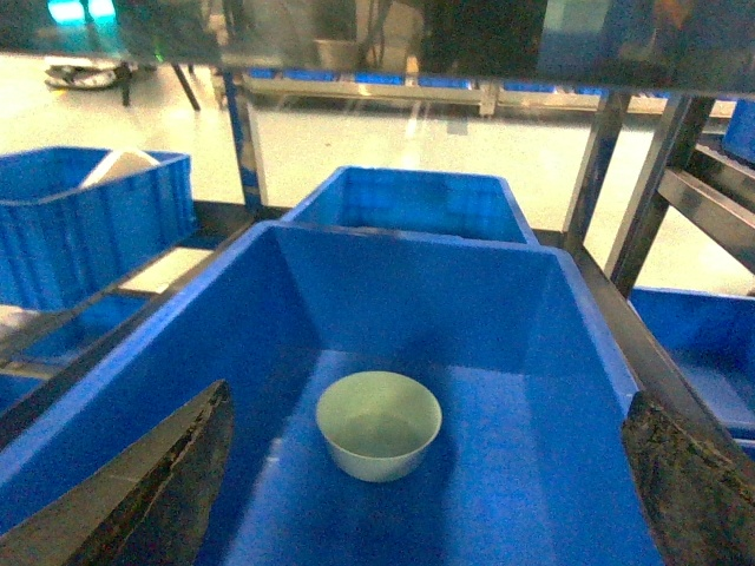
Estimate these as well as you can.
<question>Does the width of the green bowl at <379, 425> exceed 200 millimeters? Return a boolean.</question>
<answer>false</answer>
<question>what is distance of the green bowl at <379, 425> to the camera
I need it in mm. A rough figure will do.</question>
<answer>499 millimeters</answer>
